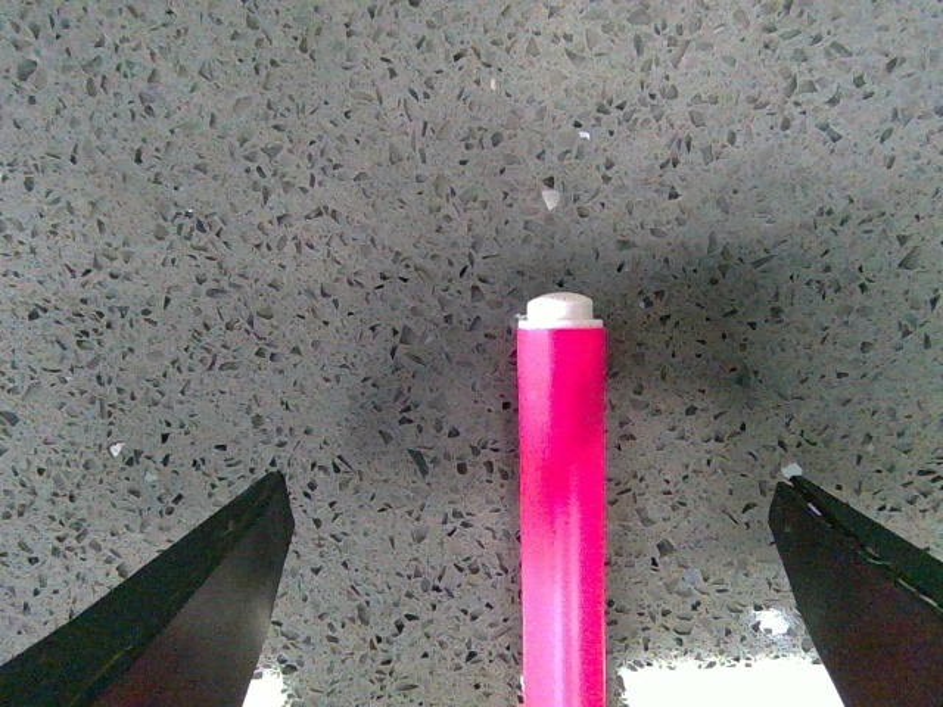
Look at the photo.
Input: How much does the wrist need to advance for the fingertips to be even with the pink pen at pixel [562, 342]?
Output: Estimated 0.011 m.
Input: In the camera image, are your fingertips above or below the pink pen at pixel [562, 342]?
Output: The fingertips appear below the pink pen at pixel [562, 342] in the camera image.
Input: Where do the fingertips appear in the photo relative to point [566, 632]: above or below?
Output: The fingertips appear above point [566, 632] in the photo.
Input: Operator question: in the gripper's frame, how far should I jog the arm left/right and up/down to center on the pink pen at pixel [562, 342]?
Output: Go 0.007 m right and 0.023 m up.
